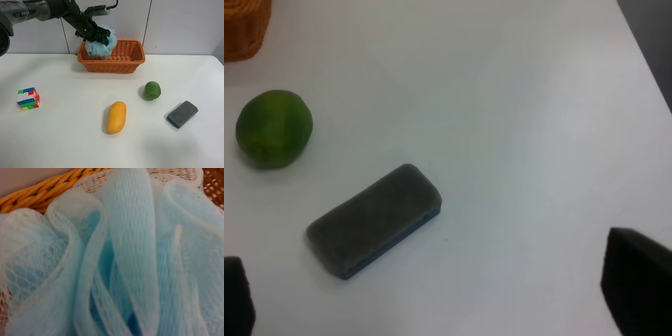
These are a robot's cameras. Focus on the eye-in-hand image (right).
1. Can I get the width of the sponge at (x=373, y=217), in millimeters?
47 mm
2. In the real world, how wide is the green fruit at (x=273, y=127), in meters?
0.057 m
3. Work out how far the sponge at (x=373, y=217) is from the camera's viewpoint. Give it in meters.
0.306 m
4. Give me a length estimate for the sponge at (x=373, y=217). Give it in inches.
3.8 in
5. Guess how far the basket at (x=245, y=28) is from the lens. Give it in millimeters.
353 mm
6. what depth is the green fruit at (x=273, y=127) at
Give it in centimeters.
31.0 cm
